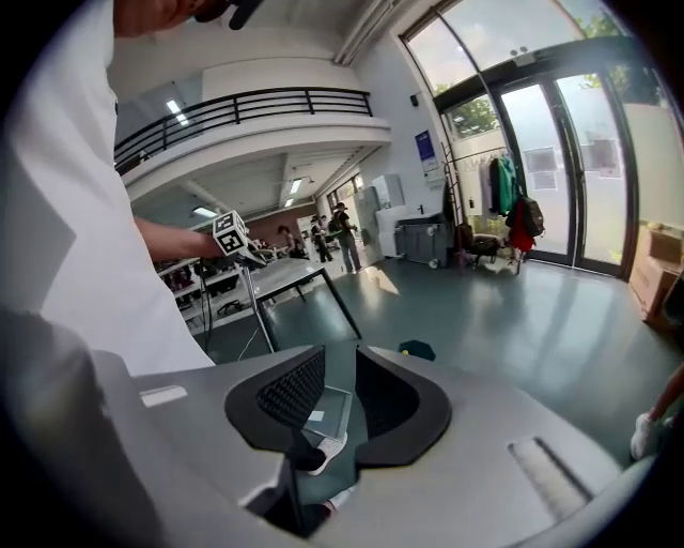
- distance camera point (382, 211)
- 3.05 m
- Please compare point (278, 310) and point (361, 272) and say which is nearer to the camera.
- point (278, 310)
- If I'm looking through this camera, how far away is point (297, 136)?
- 1.99 m
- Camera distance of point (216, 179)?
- 2.53 m
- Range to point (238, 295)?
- 2.31 m
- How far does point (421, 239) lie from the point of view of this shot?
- 2.42 m
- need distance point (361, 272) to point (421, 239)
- 1.17 m
